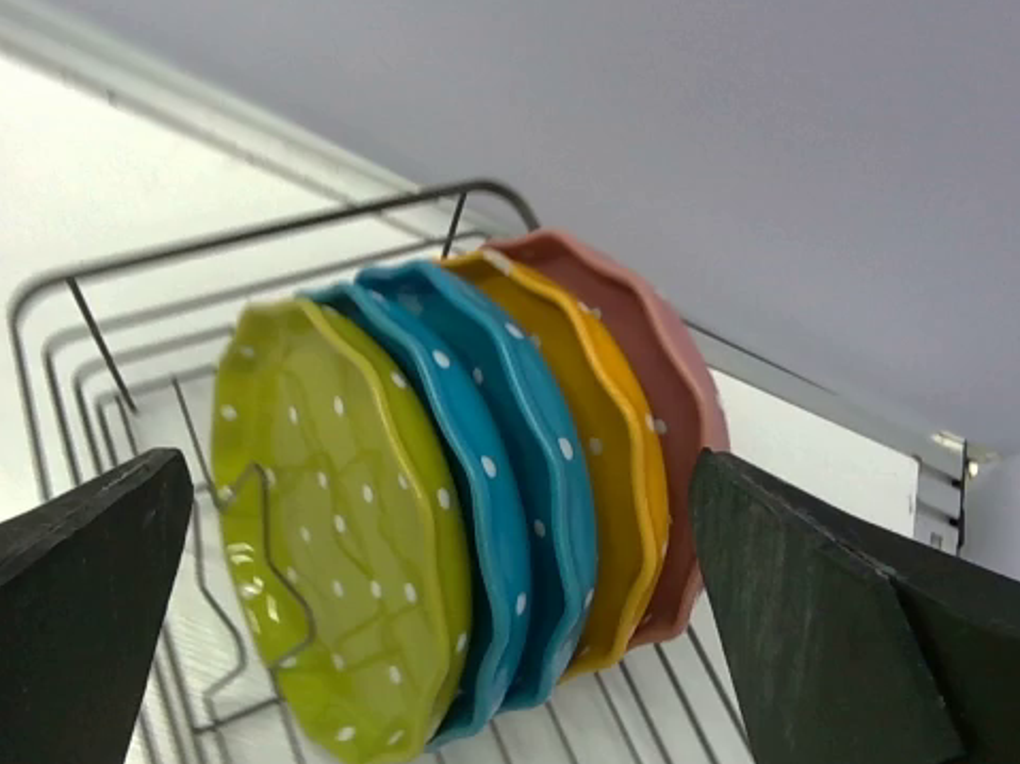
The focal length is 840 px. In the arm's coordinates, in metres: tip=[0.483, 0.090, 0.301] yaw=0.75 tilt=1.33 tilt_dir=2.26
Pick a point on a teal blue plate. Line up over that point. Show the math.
Teal blue plate: pixel (533, 418)
Going straight down, the gripper lands at: (300, 651)
Error right in the image ≈ 0.059 m
Error up in the image ≈ 0.059 m
Image right, in the arm's axes = (cos(yaw), sin(yaw)) = (cos(0.75), sin(0.75)) = (0.732, 0.682)
Image up, in the arm's axes = (-sin(yaw), cos(yaw)) = (-0.682, 0.732)
Move = error right × image right + error up × image up = 0.059 × (0.732, 0.682) + 0.059 × (-0.682, 0.732) = (0.003, 0.083) m
New position = tip + move = (0.483, 0.090) + (0.003, 0.083) = (0.486, 0.173) m
Distance to move = √(0.003² + 0.083²) = 0.083 m
Lined up to begin with (within 0.02 m)? 0.083 ≥ 0.02, so no
